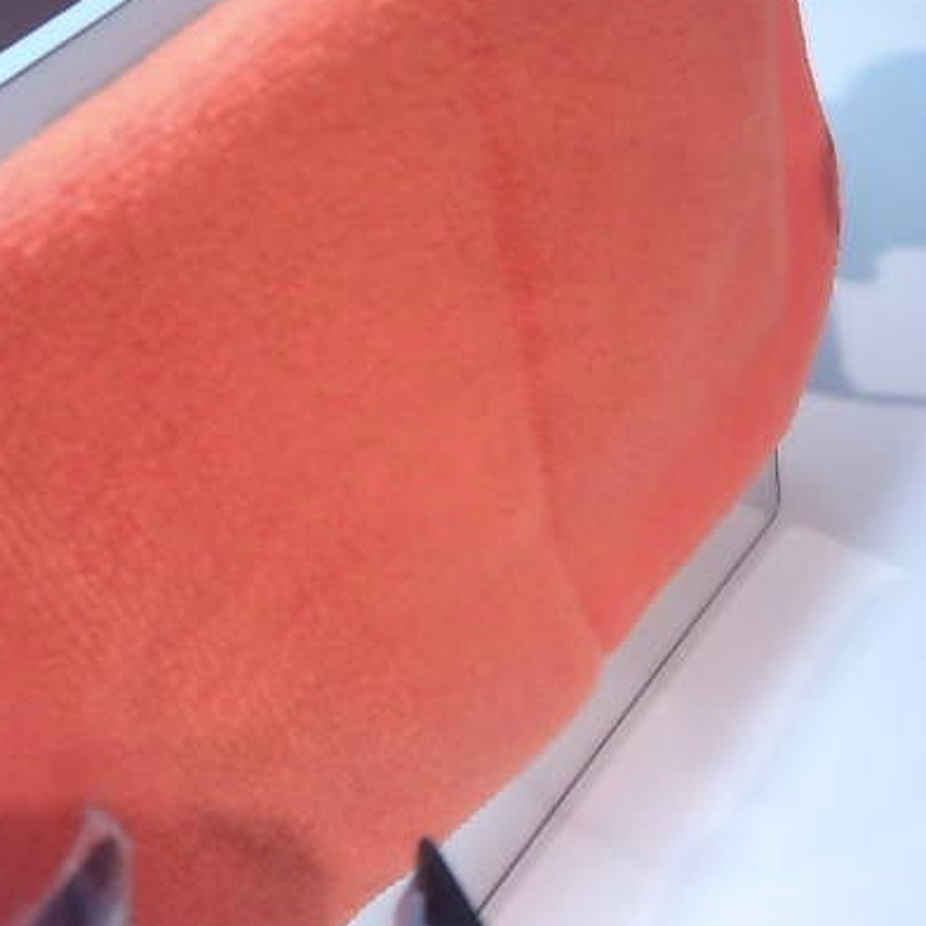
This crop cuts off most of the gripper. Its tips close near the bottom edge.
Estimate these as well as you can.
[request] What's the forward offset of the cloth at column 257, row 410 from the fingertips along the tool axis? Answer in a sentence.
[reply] Ignoring sideways offset, the cloth at column 257, row 410 is ahead of the fingertips along the tool axis by 0.067m.
